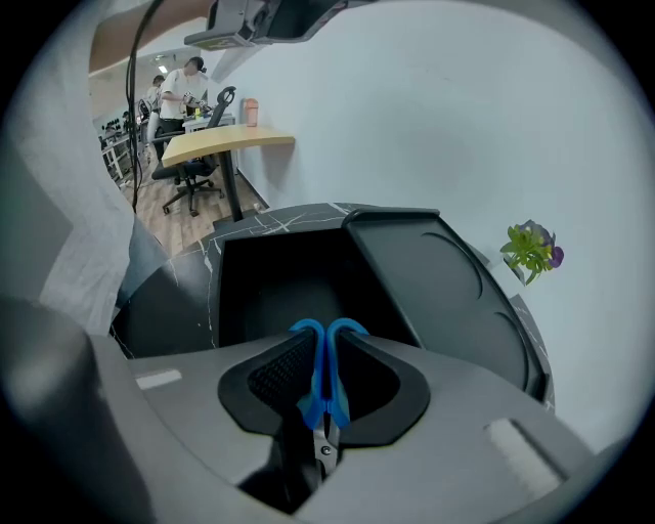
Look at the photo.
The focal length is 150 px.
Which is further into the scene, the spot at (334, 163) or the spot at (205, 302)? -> The spot at (334, 163)
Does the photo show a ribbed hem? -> No
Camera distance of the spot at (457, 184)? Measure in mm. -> 297 mm
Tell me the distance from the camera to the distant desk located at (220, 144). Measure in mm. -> 578 mm
